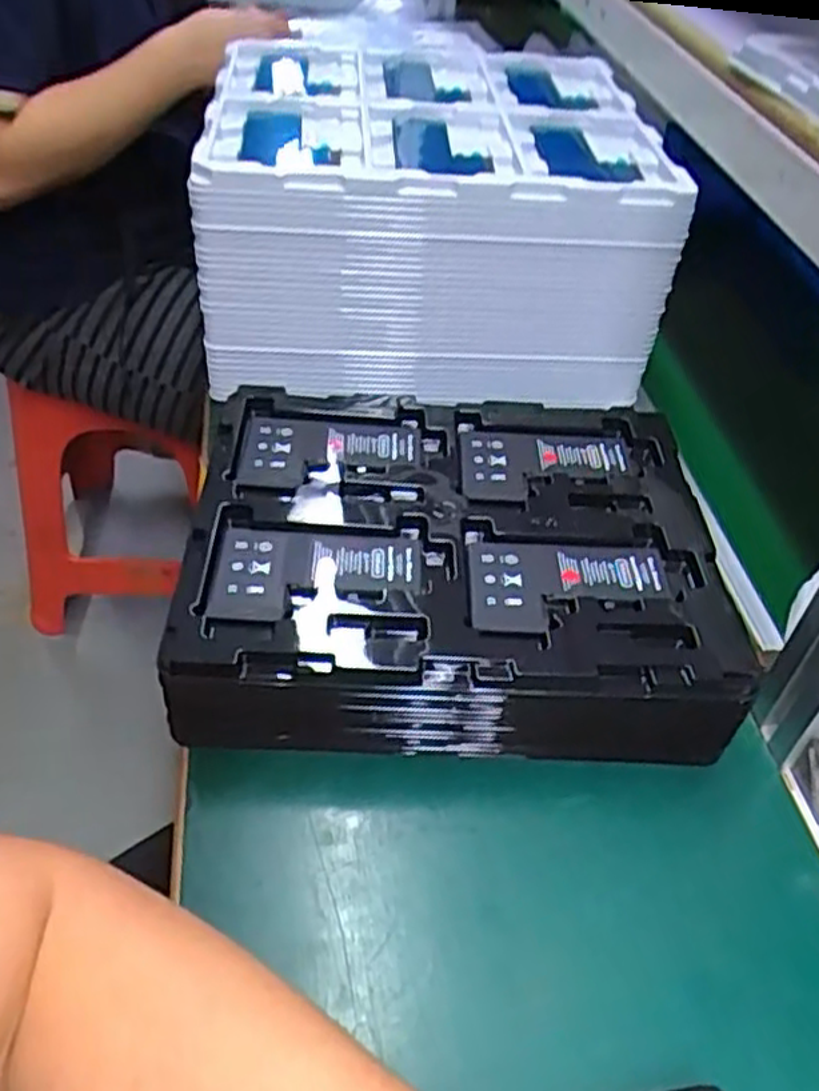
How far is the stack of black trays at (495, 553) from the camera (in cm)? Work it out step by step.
Edges: (159, 643), (760, 666)
True size ≈ 34.0 cm
Size in the image = √((760 - 159)² + (666 - 643)²) = 601 px
Focal length ≈ 850 px
Distance = focal length × true size / size in the image = 850 × 34.0 / 601 = 48.1 cm
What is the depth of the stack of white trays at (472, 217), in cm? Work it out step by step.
Edges: (191, 217), (692, 217)
True size ≈ 39.9 cm
Size in the image = 692 - 191 = 501 px
Distance = focal length × true size / size in the image = 850 × 39.9 / 501 = 67.7 cm
